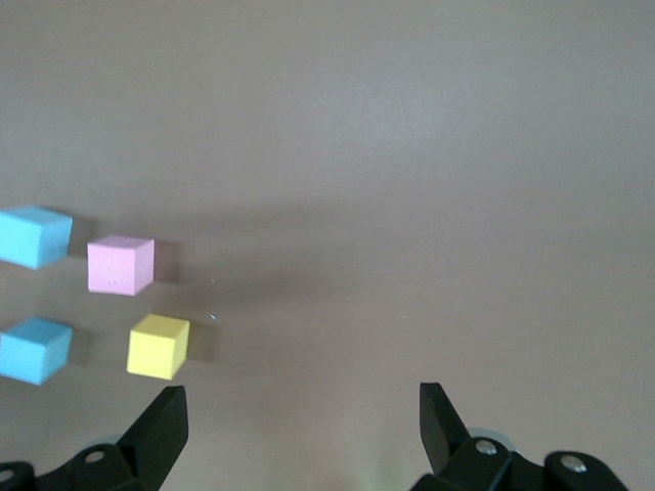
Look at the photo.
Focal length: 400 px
Q: Which way should the pink block at <121, 261> slide to reach the farther side edge of the photo, right or left?
A: right
Q: Hooking the yellow block at <160, 338> and towing it rightward across the picture would take it which way, toward the centre or away from the centre?
A: toward the centre
